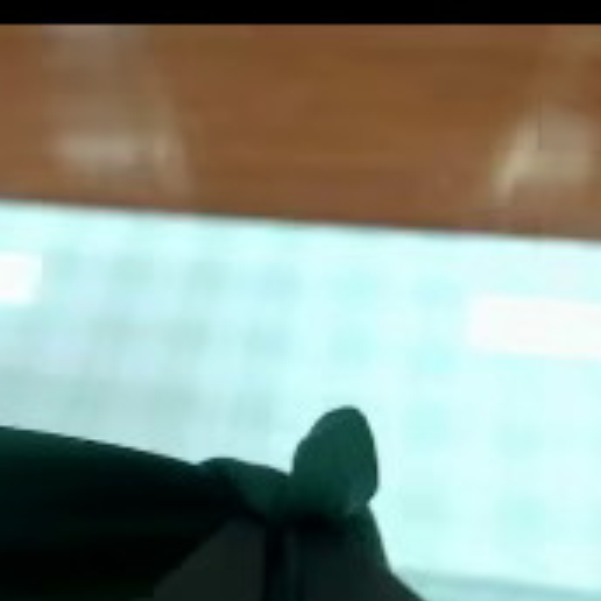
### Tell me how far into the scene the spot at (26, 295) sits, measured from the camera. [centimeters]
About 82.2cm.

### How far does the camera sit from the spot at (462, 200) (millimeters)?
About 884mm.

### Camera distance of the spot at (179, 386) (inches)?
About 29.6in.

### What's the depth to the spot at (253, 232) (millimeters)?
About 863mm.

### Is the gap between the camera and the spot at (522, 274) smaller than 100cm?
Yes.

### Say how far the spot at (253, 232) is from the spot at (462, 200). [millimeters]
About 229mm.

